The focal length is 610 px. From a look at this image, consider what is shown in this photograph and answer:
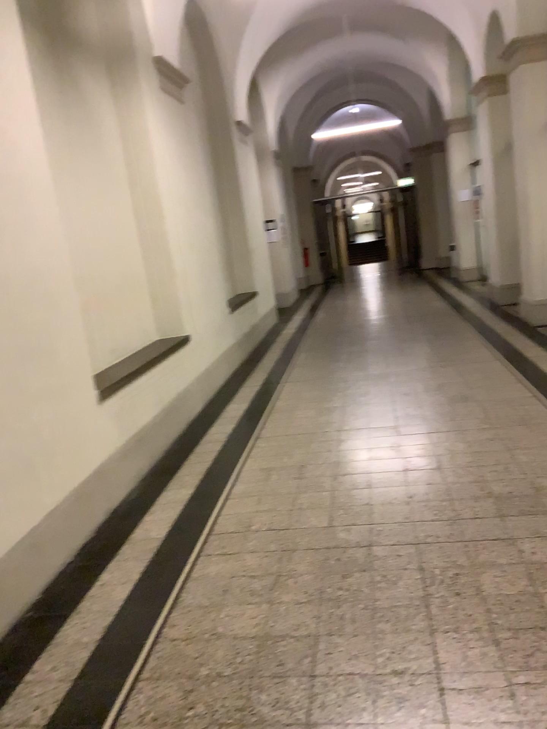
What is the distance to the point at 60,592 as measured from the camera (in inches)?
106

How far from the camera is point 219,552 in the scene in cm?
286

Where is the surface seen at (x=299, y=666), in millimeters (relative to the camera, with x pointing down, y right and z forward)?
(1042, 91, 2037)

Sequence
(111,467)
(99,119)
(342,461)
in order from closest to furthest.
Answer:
1. (111,467)
2. (342,461)
3. (99,119)

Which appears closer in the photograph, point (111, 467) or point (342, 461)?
point (111, 467)

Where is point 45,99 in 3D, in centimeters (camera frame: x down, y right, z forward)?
(-137, -121, 323)

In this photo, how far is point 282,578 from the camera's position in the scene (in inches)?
101

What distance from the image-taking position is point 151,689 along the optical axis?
2033 mm

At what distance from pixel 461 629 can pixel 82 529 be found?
1922 mm

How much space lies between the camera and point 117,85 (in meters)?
4.87

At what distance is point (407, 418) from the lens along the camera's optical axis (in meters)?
4.35

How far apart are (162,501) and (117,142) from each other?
111 inches

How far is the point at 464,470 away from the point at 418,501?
0.44m

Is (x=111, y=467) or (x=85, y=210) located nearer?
(x=111, y=467)

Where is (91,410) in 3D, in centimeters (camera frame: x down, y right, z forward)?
(29, -99, 333)

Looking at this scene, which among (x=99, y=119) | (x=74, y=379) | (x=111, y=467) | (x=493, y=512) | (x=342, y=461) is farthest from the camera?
(x=99, y=119)

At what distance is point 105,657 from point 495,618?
1410 millimetres

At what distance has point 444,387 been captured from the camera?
16.2 ft

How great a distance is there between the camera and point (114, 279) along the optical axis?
439cm

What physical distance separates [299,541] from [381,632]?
30.4 inches

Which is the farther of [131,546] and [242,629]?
[131,546]

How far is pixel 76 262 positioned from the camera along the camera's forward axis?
3.70m

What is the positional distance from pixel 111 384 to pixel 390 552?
1.93m
